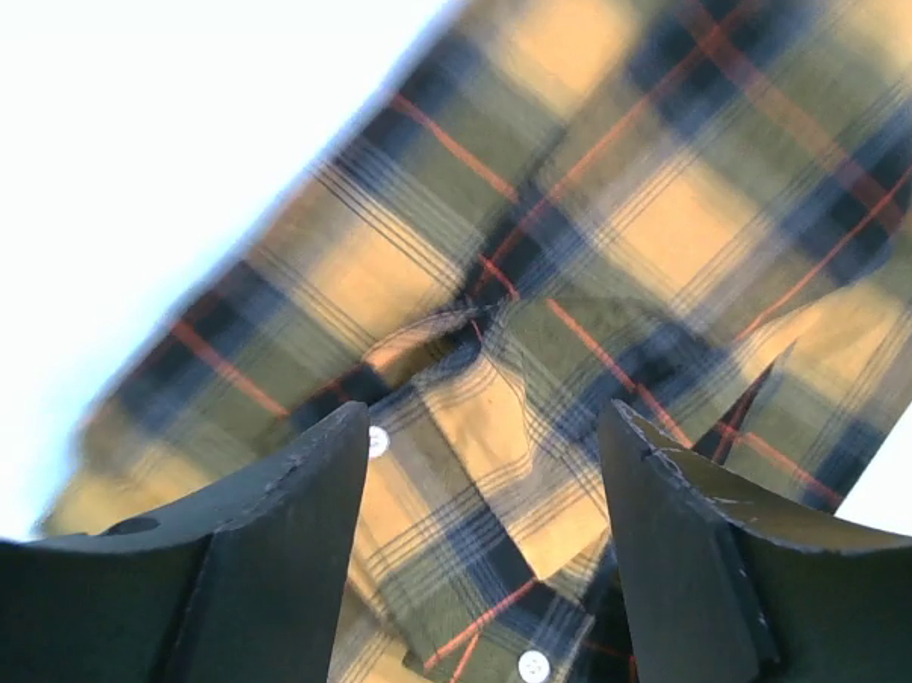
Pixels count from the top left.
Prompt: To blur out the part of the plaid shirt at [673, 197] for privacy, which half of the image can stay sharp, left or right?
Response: left

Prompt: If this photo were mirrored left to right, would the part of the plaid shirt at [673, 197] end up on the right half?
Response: no

